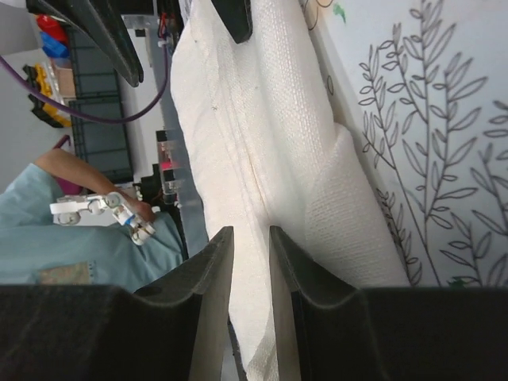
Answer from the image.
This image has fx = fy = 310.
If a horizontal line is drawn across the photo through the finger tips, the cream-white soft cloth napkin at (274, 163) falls above it.
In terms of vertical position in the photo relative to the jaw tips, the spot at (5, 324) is further down.
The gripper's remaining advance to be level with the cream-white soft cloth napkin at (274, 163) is 0.01 m.
